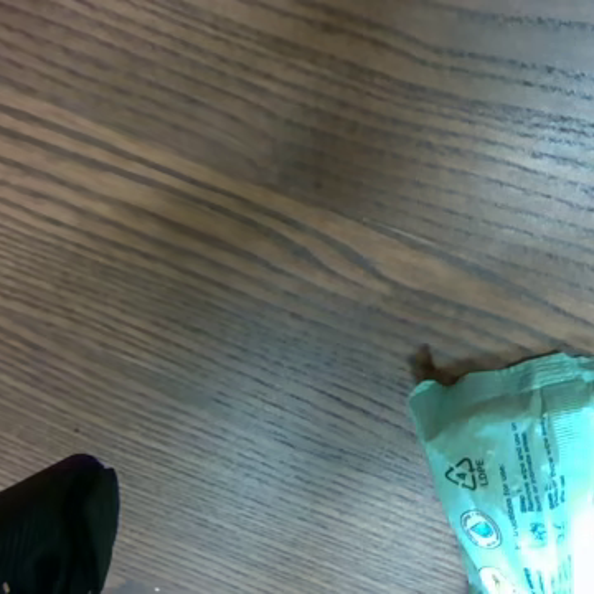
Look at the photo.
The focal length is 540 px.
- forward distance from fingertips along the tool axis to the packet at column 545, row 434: 0.048 m
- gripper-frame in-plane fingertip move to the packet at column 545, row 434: 0.052 m to the right and 0.029 m down
